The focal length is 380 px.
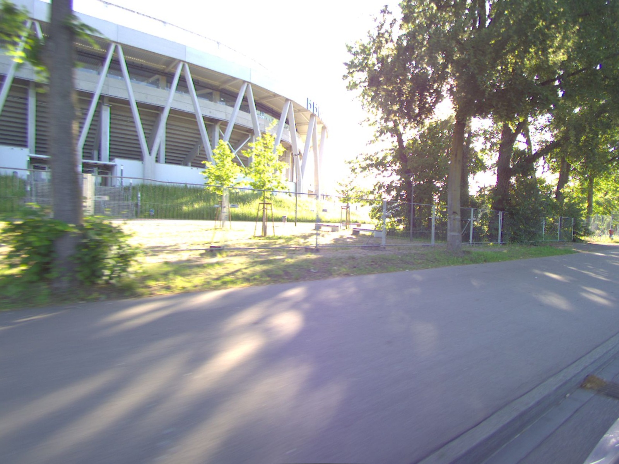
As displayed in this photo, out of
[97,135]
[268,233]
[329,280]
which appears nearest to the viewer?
[329,280]

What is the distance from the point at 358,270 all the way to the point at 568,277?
5.75 meters

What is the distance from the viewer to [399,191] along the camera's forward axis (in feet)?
88.1

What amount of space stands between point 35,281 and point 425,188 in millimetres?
25977

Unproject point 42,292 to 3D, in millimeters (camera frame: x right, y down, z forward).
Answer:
(-3610, 790, 5357)

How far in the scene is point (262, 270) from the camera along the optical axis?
26.9 feet

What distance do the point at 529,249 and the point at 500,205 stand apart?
5.66 meters

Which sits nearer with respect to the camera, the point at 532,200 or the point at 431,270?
the point at 431,270

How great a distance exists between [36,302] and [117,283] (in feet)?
3.24

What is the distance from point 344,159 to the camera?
3230cm

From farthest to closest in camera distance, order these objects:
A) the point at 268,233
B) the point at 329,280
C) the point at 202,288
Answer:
1. the point at 268,233
2. the point at 329,280
3. the point at 202,288

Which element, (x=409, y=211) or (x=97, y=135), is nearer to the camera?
(x=409, y=211)

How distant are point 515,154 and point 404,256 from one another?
56.4 ft

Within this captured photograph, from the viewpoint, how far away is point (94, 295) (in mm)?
5650

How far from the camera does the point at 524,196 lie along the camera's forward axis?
22846 mm

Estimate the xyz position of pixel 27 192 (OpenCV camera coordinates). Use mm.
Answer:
(-24003, -3214, 33604)

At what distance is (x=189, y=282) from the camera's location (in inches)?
271

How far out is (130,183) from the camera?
45.5 metres

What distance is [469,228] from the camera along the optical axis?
2263cm

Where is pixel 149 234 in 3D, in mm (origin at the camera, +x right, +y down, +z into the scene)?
(-7466, 86, 18268)

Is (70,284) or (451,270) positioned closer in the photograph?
(70,284)

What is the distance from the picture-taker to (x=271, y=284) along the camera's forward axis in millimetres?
7215

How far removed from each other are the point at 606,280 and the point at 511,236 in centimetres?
1455
